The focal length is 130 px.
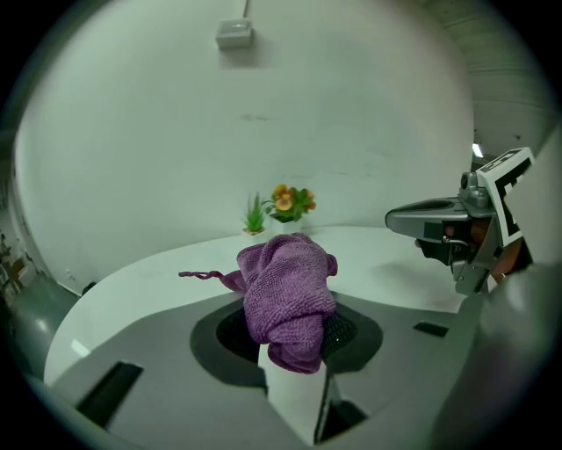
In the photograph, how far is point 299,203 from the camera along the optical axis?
0.30 m

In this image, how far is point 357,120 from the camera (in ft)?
1.05

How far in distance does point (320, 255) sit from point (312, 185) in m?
0.33

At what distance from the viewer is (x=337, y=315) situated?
2.49 inches

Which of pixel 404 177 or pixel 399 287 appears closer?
pixel 399 287

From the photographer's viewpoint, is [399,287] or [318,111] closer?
[399,287]

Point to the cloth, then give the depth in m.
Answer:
(285, 299), 0.065 m

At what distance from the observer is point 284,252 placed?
0.309 feet

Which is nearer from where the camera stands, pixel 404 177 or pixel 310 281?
pixel 310 281

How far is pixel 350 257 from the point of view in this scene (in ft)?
1.01

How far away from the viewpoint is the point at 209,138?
27.4 cm

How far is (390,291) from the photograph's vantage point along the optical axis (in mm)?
209

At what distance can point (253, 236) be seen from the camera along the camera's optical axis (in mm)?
308

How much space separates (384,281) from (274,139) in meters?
0.43

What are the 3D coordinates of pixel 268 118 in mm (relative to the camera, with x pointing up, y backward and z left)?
(274, -284, 41)

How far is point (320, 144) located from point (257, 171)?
0.635ft

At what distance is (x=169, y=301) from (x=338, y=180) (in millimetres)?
522

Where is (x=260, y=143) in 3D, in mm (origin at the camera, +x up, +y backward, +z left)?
(211, -308, 62)
